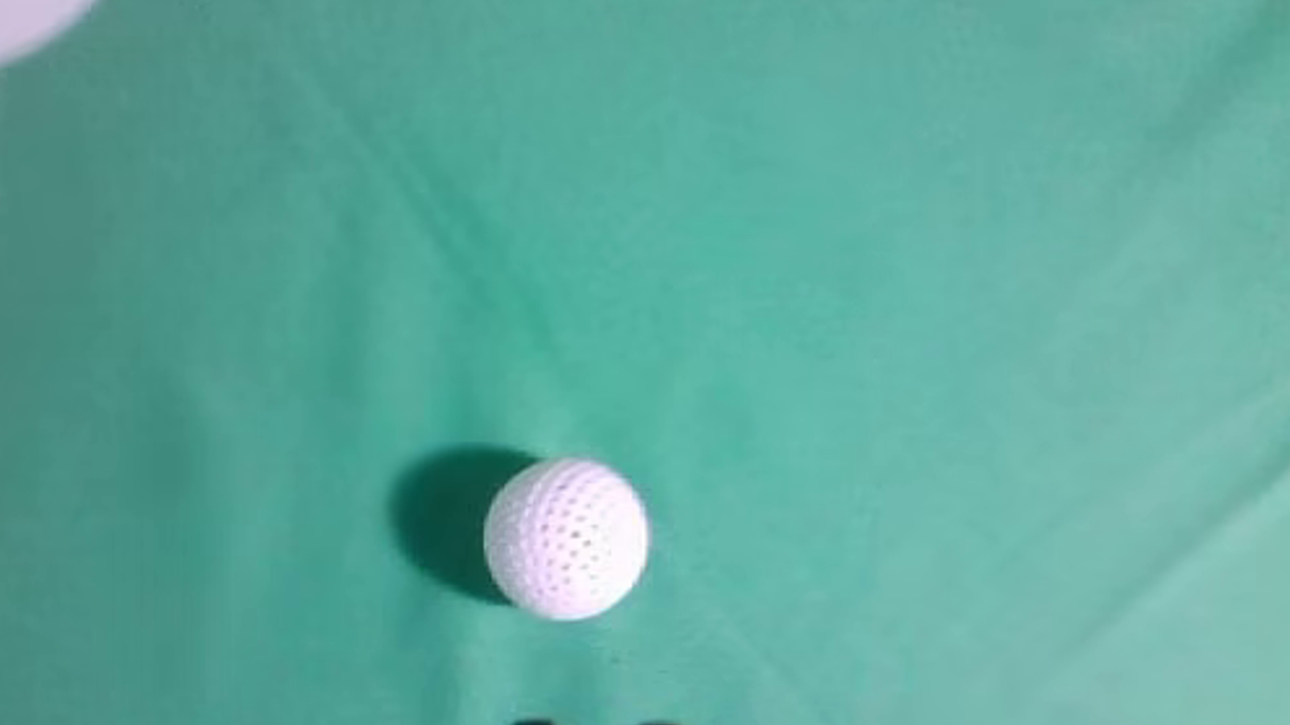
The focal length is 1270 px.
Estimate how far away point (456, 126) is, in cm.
35.7
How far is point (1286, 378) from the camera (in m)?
0.36
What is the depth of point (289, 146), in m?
0.35
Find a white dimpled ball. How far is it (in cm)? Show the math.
Position in the image: (565, 523)
Opposite edges: (509, 597), (624, 481)
Apparent size = √((624 - 509)² + (597 - 481)²) = 163 px
Actual size ≈ 4.0 cm
Distance = focal length · actual size / apparent size = 1270 · 4.0 / 163 = 31.2 cm
